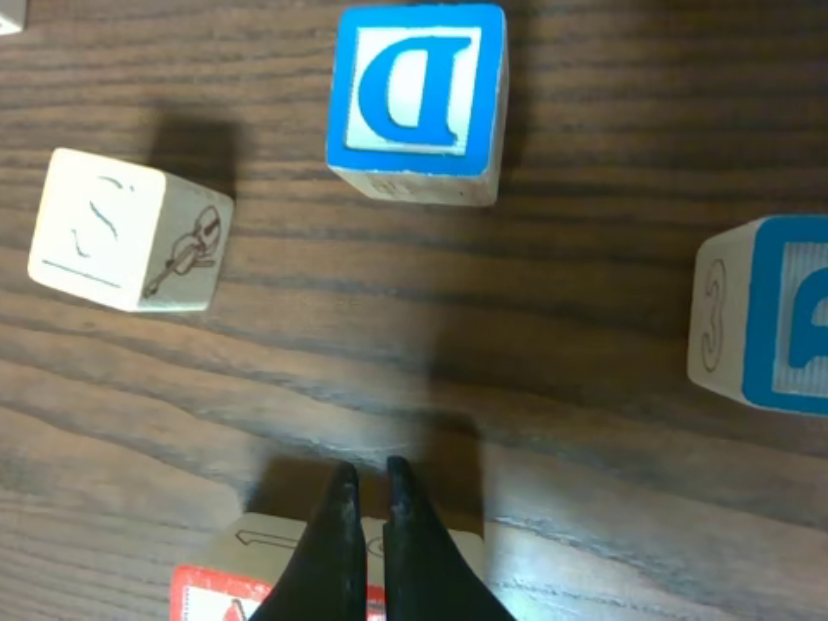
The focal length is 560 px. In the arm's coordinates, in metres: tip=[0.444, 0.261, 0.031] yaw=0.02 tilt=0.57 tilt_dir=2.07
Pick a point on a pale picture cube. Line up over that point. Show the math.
Pale picture cube: pixel (130, 238)
Going straight down, the gripper lands at: (401, 469)
Offset right in the picture ≈ -0.050 m
Offset up in the picture ≈ 0.050 m
Picture right, in the arm's axes = (cos(yaw), sin(yaw)) = (cos(0.02), sin(0.02)) = (1.000, 0.020)
Picture up, in the arm's axes = (-sin(yaw), cos(yaw)) = (-0.020, 1.000)
Move = offset right × picture right + offset up × picture up = -0.050 × (1.000, 0.020) + 0.050 × (-0.020, 1.000) = (-0.051, 0.049) m
New position = tip + move = (0.444, 0.261) + (-0.051, 0.049) = (0.393, 0.310) m
Distance to move = √((-0.051)² + 0.049²) = 0.071 m
Lined up before the move (within 0.02 m)? 0.071 ≥ 0.02, so no
